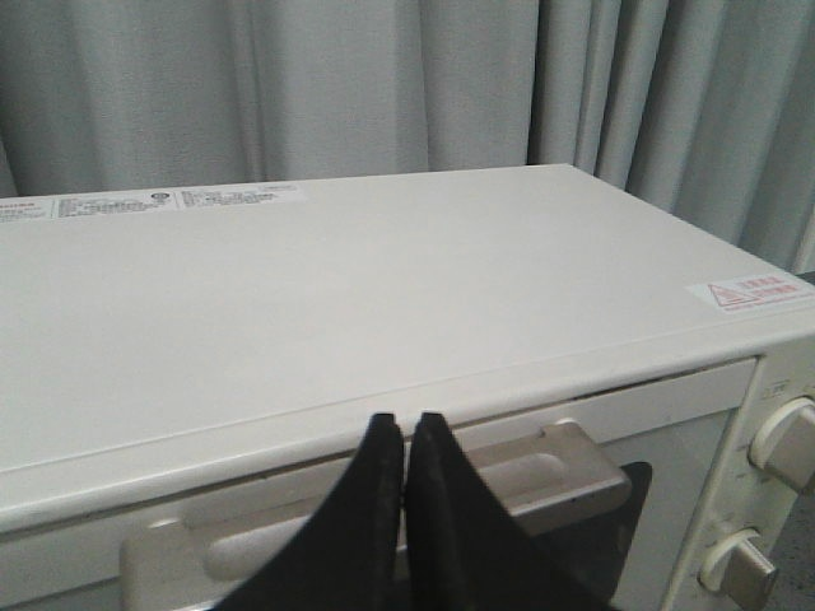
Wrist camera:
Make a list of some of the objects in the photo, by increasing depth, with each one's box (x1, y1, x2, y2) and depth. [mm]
white stove: [0, 165, 815, 611]; 187 mm
gray curtain: [0, 0, 815, 271]; 629 mm

